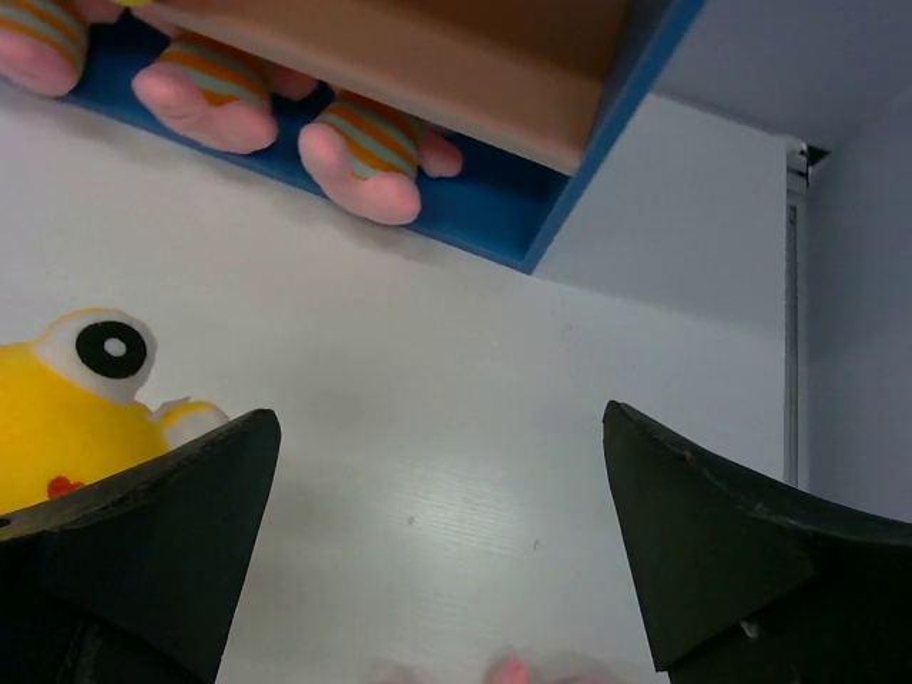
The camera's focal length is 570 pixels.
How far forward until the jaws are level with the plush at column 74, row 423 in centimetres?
2.2 centimeters

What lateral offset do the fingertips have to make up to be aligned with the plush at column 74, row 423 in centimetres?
left 12.7 centimeters

